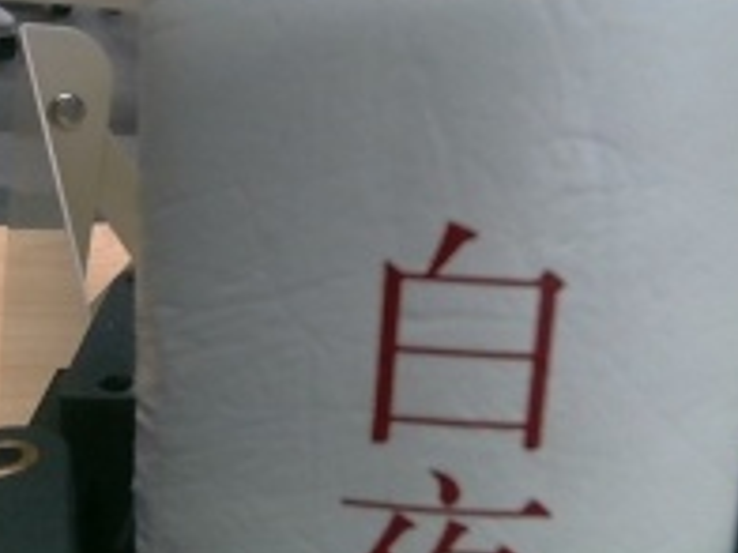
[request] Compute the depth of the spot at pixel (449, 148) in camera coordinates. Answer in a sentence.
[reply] The distance between the lens and the spot at pixel (449, 148) is 5 centimetres.
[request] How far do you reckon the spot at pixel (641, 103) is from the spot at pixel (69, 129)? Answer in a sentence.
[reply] Measured point to point, the spot at pixel (641, 103) and the spot at pixel (69, 129) are 18 centimetres apart.
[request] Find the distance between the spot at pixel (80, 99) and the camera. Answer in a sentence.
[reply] The spot at pixel (80, 99) is at a depth of 20 centimetres.
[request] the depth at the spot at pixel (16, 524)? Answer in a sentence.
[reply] The distance from the camera to the spot at pixel (16, 524) comes out to 6 centimetres.
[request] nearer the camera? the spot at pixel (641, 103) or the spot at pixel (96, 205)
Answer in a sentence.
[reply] Between the spot at pixel (641, 103) and the spot at pixel (96, 205), the one more in the foreground is the spot at pixel (641, 103).
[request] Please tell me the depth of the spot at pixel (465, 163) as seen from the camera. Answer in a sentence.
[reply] The camera sees the spot at pixel (465, 163) at a depth of 5 centimetres.
